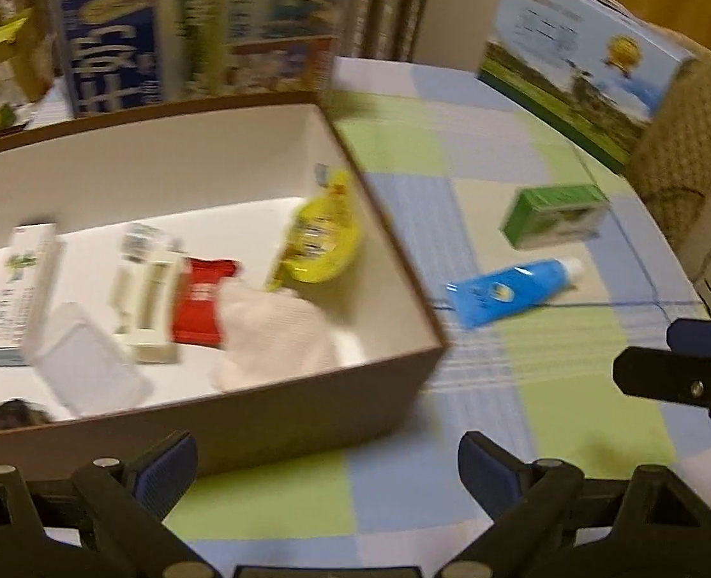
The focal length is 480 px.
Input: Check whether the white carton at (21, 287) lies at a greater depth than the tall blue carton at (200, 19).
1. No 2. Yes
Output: 1. No
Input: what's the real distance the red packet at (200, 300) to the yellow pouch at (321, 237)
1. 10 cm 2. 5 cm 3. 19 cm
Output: 1. 10 cm
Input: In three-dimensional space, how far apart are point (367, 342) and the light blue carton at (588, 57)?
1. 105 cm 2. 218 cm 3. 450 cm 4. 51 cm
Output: 4. 51 cm
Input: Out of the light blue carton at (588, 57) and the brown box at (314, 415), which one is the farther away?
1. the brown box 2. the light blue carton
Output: 2. the light blue carton
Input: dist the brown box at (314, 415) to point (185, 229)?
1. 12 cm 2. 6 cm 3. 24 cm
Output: 3. 24 cm
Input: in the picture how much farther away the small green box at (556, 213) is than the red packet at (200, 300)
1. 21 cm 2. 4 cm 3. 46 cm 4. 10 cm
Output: 4. 10 cm
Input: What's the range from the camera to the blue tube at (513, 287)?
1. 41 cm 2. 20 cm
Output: 1. 41 cm
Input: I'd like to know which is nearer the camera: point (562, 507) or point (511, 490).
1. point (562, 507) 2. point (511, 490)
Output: 1. point (562, 507)
